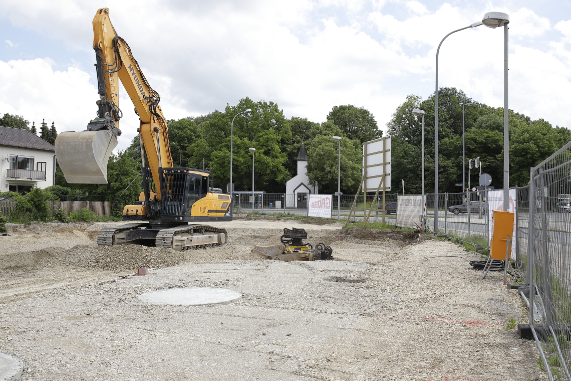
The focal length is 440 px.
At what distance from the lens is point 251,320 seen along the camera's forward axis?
253 inches

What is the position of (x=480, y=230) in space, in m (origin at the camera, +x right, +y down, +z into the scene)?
(6.44, 1.33, 14.53)

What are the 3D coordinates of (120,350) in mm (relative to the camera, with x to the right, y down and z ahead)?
(-1880, 1823, 5031)

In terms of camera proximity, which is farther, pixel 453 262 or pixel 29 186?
pixel 29 186

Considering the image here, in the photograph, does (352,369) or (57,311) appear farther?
(57,311)

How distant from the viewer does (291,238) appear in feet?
47.5

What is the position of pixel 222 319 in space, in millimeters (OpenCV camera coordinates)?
(-926, 1885, 6438)

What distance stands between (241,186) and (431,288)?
173ft

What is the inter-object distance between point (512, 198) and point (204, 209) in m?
10.2

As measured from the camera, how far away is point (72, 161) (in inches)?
421

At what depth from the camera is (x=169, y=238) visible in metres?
14.6

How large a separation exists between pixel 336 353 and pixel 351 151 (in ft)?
176

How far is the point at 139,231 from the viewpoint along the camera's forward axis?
1574 centimetres

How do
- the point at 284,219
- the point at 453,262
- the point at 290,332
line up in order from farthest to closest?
the point at 284,219 → the point at 453,262 → the point at 290,332

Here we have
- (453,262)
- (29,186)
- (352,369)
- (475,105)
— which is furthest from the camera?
(475,105)

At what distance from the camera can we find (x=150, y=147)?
15.3 meters

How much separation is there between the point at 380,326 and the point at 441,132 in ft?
201

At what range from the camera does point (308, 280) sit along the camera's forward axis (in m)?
9.80

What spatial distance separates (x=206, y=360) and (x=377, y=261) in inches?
413

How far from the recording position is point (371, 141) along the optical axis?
77.7 feet

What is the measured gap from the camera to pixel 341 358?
489cm

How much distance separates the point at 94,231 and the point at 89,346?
2039cm

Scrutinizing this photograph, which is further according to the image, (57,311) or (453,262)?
(453,262)
